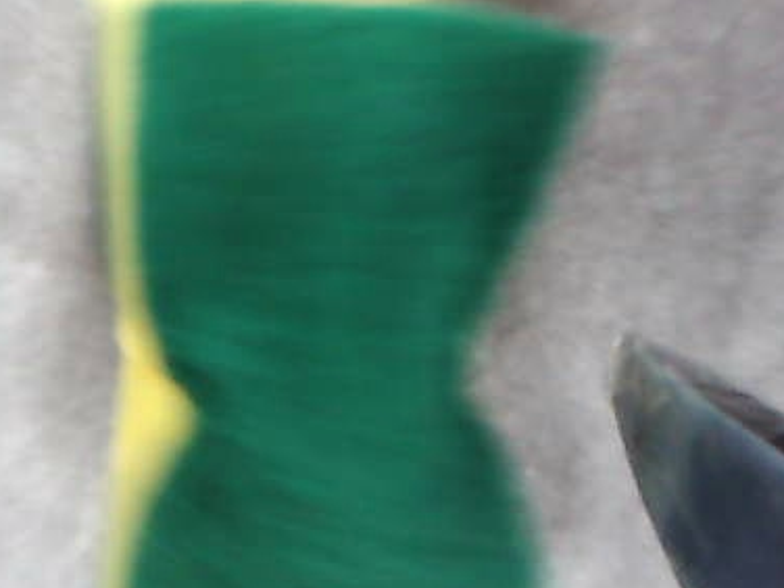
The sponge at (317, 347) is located 0.4 centimeters from the end effector's fingertips.
